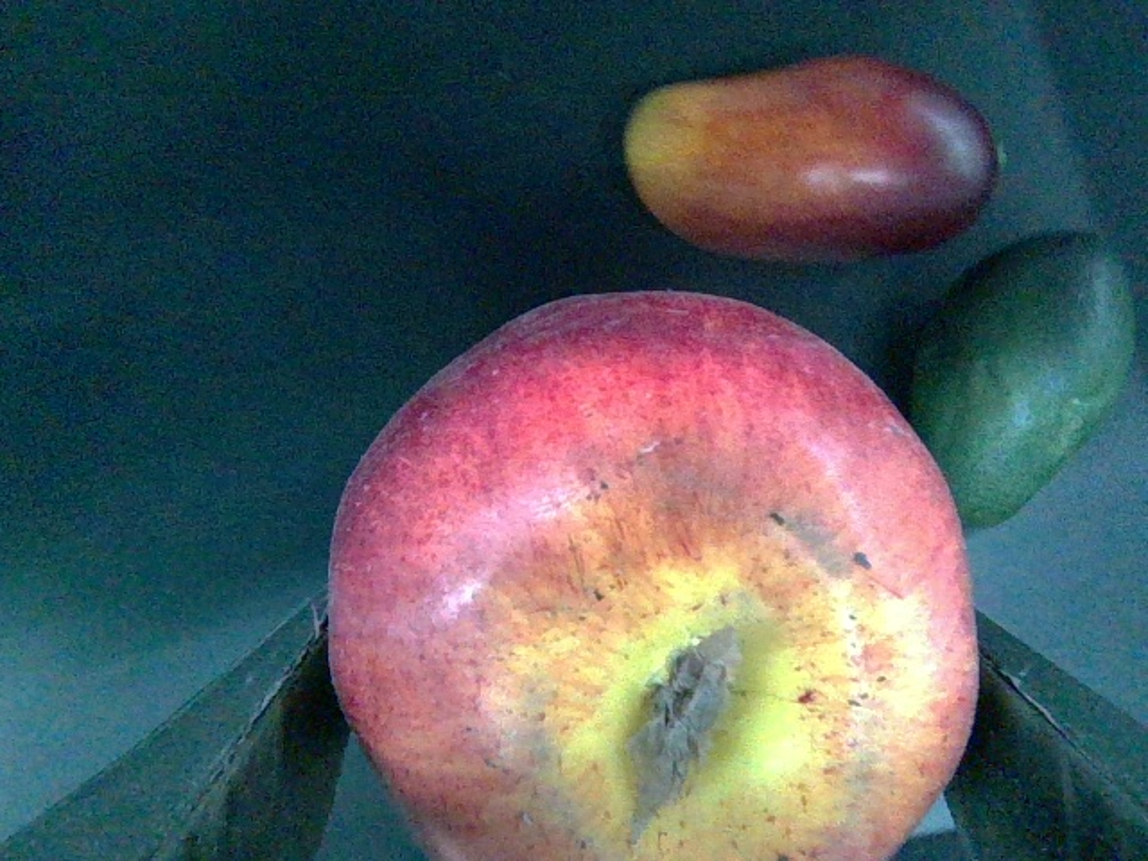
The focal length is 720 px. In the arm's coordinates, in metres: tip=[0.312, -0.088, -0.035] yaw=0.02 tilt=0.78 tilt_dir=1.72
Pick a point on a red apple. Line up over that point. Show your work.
Red apple: at (657, 591)
Where the gripper would land: (630, 599)
Error right in the image ≈ 0.004 m
Error up in the image ≈ 0.000 m
Image right, in the arm's axes = (cos(yaw), sin(yaw)) = (cos(0.02), sin(0.02)) = (1.000, 0.020)
Image up, in the arm's axes = (-sin(yaw), cos(yaw)) = (-0.020, 1.000)
Move = error right × image right + error up × image up = 0.004 × (1.000, 0.020) + 0.000 × (-0.020, 1.000) = (0.004, 0.000) m
New position = tip + move = (0.312, -0.088) + (0.004, 0.000) = (0.316, -0.088) m
Distance to move = √(0.004² + 0.000²) = 0.004 m
Lined up already (within 0.02 m)? 0.004 < 0.02, so yes
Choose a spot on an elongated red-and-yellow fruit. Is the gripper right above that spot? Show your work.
Elongated red-and-yellow fruit: at (817, 156)
Where the gripper would land: (630, 599)
Error right in the image ≈ 0.055 m
Error up in the image ≈ 0.137 m
Image right, in the arm's axes = (cos(yaw), sin(yaw)) = (cos(0.02), sin(0.02)) = (1.000, 0.020)
Image up, in the arm's axes = (-sin(yaw), cos(yaw)) = (-0.020, 1.000)
Move = error right × image right + error up × image up = 0.055 × (1.000, 0.020) + 0.137 × (-0.020, 1.000) = (0.052, 0.138) m
New position = tip + move = (0.312, -0.088) + (0.052, 0.138) = (0.364, 0.050) m
Distance to move = √(0.052² + 0.138²) = 0.147 m
Lined up (within 0.02 m)? 0.147 ≥ 0.02, so no
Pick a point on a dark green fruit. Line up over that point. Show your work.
Dark green fruit: at (1023, 366)
Where the gripper would land: (630, 599)
Error right in the image ≈ 0.113 m
Error up in the image ≈ 0.073 m
Image right, in the arm's axes = (cos(yaw), sin(yaw)) = (cos(0.02), sin(0.02)) = (1.000, 0.020)
Image up, in the arm's axes = (-sin(yaw), cos(yaw)) = (-0.020, 1.000)
Move = error right × image right + error up × image up = 0.113 × (1.000, 0.020) + 0.073 × (-0.020, 1.000) = (0.112, 0.075) m
New position = tip + move = (0.312, -0.088) + (0.112, 0.075) = (0.424, -0.013) m
Distance to move = √(0.112² + 0.075²) = 0.135 m
Lined up already (within 0.02 m)? 0.135 ≥ 0.02, so no
